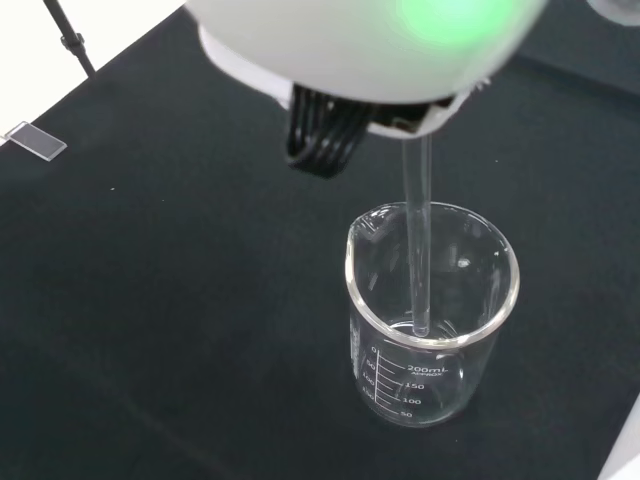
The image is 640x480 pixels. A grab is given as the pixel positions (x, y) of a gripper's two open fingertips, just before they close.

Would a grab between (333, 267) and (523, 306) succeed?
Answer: Yes

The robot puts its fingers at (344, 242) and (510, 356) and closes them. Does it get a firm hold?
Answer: Yes

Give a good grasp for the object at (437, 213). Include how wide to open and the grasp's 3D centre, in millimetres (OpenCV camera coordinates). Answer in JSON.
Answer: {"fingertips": [[324, 282], [530, 320]], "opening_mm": 90, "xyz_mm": [44, 26, 269]}

